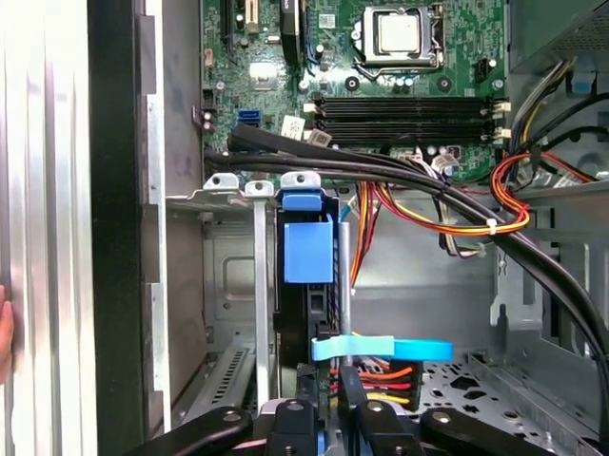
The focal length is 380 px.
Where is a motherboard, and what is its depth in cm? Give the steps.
Pixel: (366, 75)
Edges: (203, 91), (504, 91)
Size in the image = 504 - 203 = 301 px
Actual size ≈ 24.3 cm
Distance = focal length × actual size / size in the image = 380 × 24.3 / 301 = 30.7 cm
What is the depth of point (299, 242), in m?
0.162
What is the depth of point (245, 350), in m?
0.300
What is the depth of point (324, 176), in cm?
23.1
